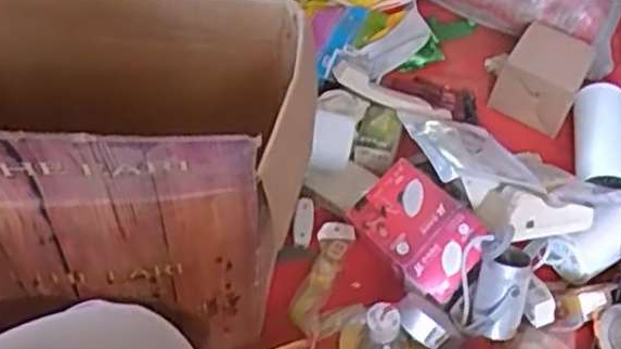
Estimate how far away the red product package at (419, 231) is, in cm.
89.3
